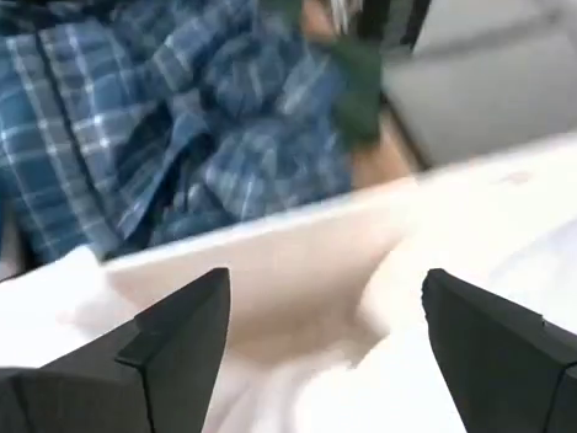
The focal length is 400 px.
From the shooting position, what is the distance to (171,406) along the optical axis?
6.8 cm

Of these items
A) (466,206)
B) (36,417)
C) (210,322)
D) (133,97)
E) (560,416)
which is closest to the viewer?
(36,417)

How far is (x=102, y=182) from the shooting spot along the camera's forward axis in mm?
288

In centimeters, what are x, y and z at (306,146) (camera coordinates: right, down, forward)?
(1.5, -5.5, 31.8)

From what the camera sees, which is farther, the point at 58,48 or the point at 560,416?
the point at 58,48

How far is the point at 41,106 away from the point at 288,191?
18.1cm

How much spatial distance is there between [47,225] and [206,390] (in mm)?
249

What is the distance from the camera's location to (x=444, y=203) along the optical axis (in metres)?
0.22

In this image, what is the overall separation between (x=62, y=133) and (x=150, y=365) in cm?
27.1

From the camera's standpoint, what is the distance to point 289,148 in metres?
0.31

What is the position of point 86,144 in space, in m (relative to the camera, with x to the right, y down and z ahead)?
(-0.144, -0.051, 0.286)

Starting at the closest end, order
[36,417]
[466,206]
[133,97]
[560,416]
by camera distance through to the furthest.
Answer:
[36,417] < [560,416] < [466,206] < [133,97]

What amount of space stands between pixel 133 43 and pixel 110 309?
0.758 feet

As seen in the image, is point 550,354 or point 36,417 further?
point 550,354

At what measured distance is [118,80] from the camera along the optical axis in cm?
30.0

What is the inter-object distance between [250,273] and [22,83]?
208 millimetres

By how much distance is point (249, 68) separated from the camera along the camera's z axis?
1.078 ft

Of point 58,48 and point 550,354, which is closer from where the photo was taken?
point 550,354

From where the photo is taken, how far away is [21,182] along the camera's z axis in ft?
0.88

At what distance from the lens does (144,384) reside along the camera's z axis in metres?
0.06

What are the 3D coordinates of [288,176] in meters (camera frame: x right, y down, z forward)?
(0.000, -0.030, 0.296)

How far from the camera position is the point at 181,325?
0.07 m
